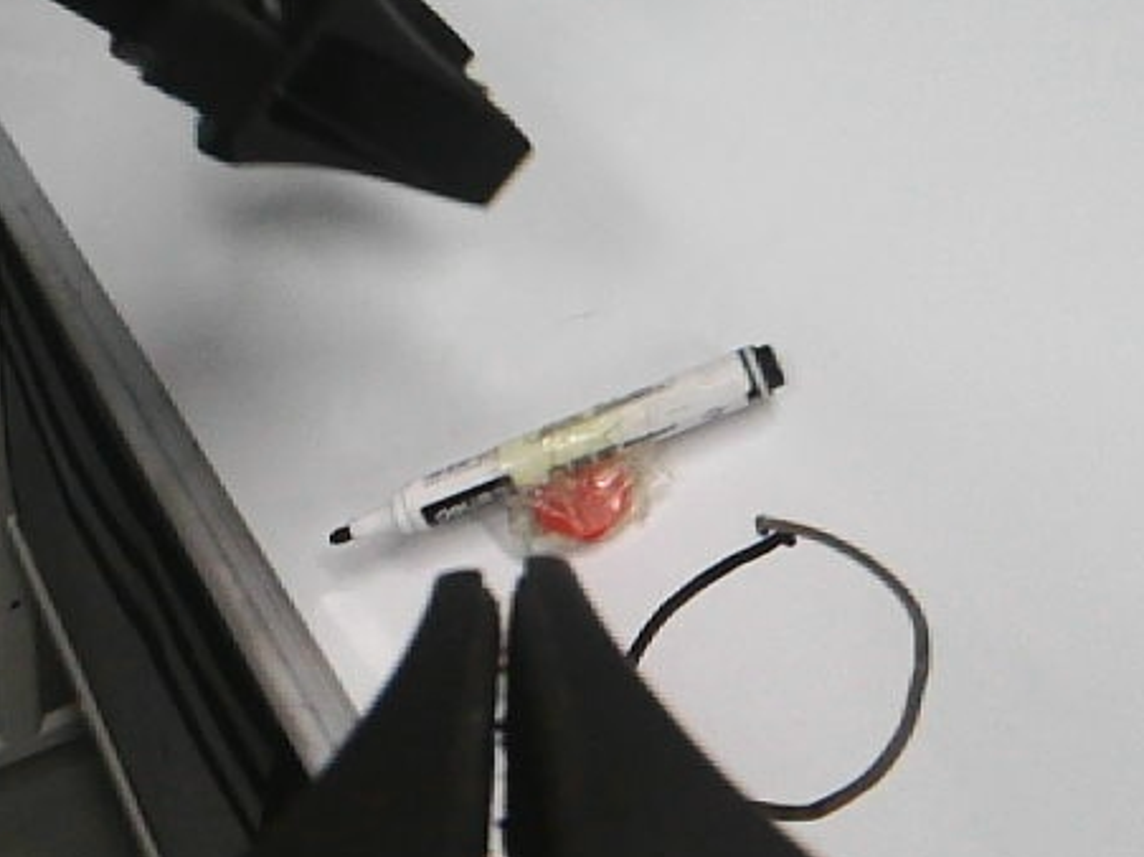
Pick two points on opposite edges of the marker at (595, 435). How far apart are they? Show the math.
Real size ≈ 13.7 cm
Edge pixels: (330, 540), (777, 365)
Size in pixels = √((777 − 330)² + (540 − 365)²) = 480 px
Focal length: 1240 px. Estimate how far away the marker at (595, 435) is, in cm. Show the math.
Depth = focal length × real size / size in pixels = 1240 × 13.7 / 480 = 35.4 cm
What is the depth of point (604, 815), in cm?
7.3
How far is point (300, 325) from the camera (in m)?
0.430
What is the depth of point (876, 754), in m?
0.302
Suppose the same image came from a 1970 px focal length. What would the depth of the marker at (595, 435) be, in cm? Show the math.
Depth = focal length × real size / size in pixels = 1970 × 13.7 / 480 = 56.2 cm
